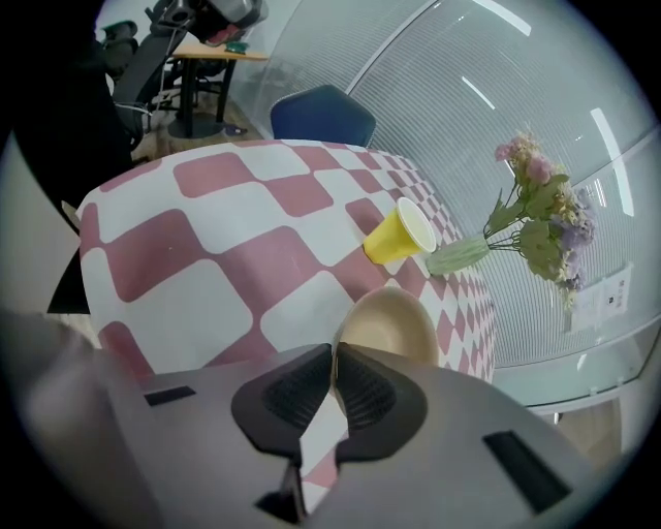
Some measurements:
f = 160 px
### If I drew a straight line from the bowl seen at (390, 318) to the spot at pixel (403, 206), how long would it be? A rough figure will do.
roughly 0.13 m

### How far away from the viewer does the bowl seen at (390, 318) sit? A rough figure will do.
roughly 0.15 m

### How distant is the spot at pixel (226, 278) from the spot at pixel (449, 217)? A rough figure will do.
roughly 0.92 m

